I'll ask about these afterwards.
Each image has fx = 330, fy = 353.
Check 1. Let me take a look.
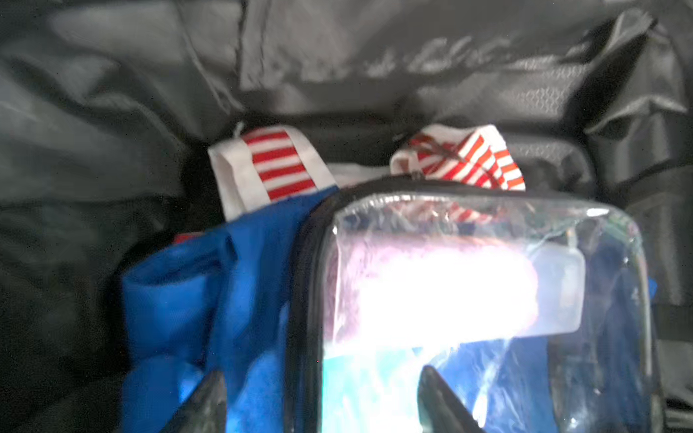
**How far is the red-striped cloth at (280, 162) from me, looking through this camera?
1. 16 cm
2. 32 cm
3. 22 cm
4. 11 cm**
1

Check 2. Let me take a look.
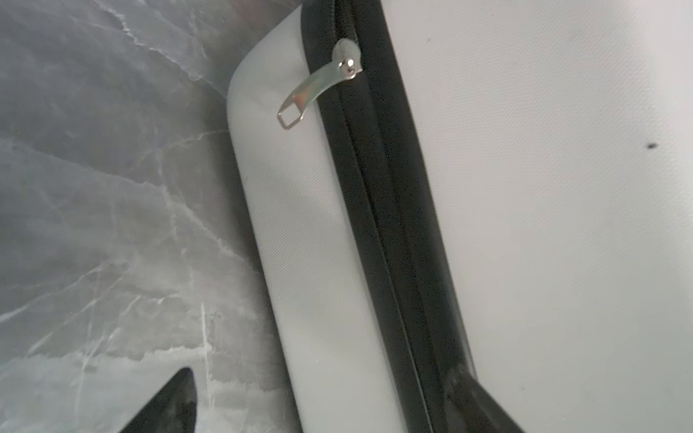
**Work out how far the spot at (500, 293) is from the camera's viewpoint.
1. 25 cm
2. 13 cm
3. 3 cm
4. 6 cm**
2

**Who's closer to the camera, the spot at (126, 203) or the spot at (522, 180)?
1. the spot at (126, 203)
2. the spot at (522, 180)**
2

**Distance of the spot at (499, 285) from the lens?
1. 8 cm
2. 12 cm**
2

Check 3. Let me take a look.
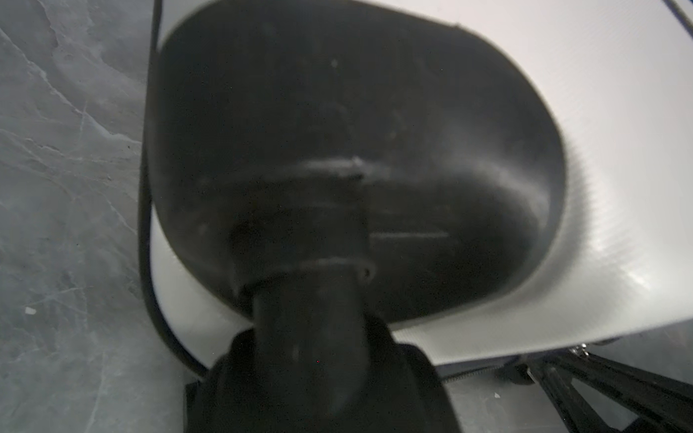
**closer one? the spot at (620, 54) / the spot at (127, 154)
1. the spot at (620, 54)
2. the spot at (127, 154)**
1

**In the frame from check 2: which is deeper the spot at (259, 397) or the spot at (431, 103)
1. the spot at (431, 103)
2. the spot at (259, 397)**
2

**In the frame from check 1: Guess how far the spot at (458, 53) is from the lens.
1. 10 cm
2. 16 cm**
2

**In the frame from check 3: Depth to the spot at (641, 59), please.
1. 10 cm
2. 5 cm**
1

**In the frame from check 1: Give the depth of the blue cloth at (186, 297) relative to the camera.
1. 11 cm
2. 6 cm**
1

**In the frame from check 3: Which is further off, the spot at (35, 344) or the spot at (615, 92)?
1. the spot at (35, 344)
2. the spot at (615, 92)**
1

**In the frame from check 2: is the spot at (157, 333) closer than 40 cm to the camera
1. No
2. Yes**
2

